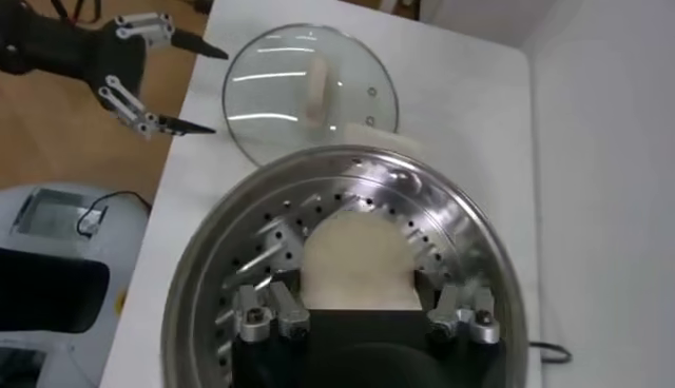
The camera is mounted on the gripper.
Q: Depth ordering question: point (8,195) in front of point (506,289) relative to the camera? Return a boolean.
A: false
Q: Can you tell how far point (336,239) is from the camera?
A: about 241 millimeters
Q: From where this photo was taken, how far away is point (124,141)?
A: about 1183 millimeters
Q: Identify the one closer to the camera: point (263,202) or point (482,301).
A: point (482,301)
Q: Guess how far point (443,221) is from the lens.
A: about 339 millimeters
